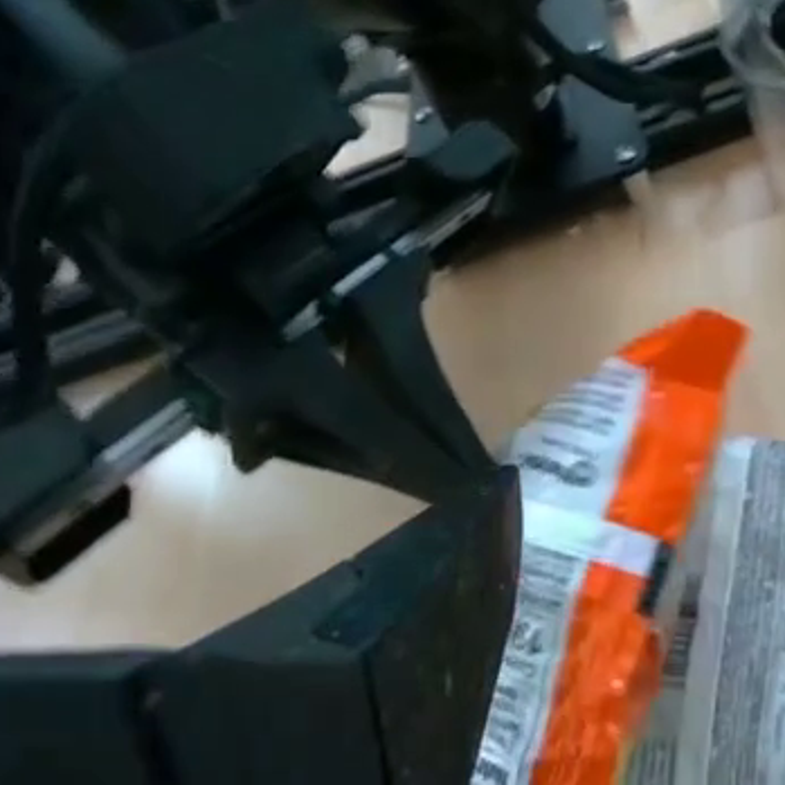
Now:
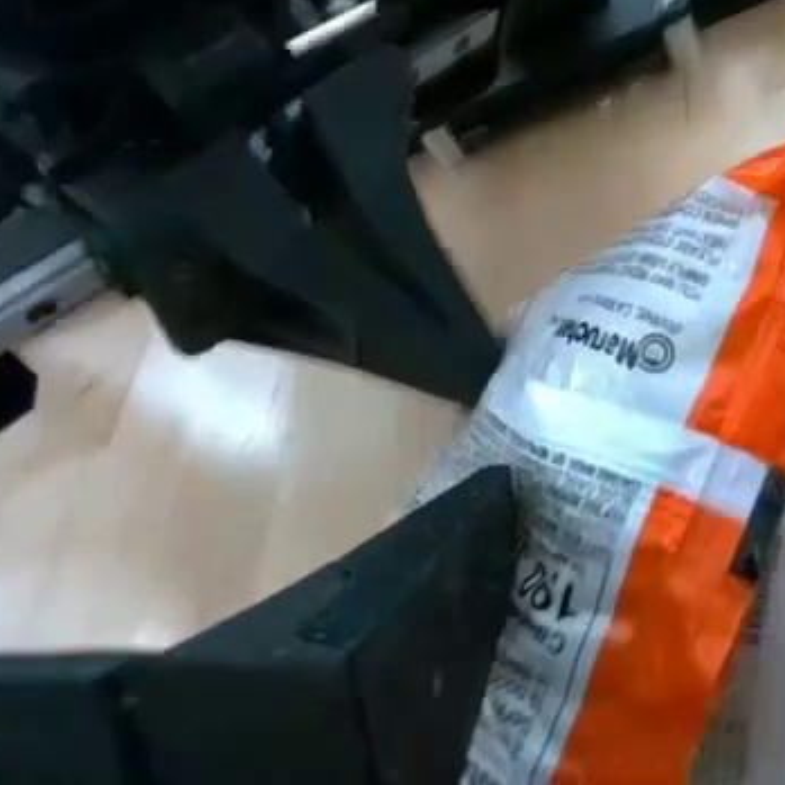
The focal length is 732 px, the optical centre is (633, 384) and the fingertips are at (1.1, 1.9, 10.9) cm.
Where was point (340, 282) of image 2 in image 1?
[381, 430]
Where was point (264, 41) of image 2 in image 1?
[331, 256]
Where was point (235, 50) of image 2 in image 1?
[309, 265]
